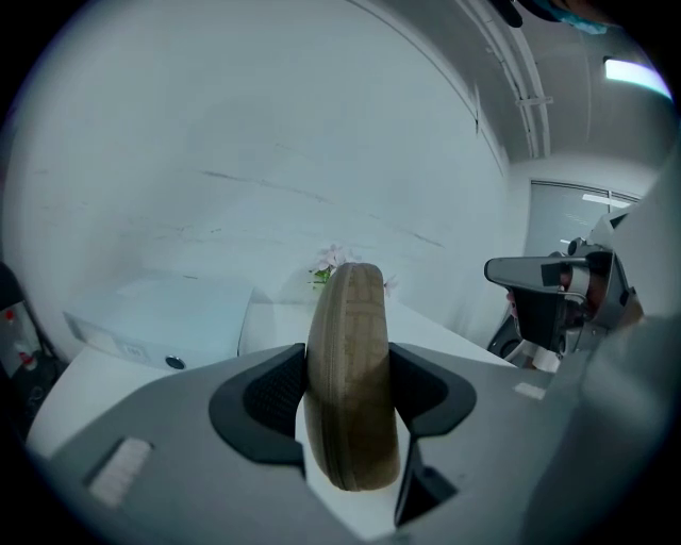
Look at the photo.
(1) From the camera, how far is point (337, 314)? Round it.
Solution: 10 centimeters
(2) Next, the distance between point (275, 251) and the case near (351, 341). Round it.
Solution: 36 centimeters
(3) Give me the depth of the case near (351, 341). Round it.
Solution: 10 centimeters
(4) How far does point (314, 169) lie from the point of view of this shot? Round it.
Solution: 38 centimeters
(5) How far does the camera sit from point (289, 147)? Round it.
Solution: 34 centimeters
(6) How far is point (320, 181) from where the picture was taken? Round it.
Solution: 40 centimeters
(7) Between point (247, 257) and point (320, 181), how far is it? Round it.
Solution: 27 centimeters
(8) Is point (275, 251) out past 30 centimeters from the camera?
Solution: yes
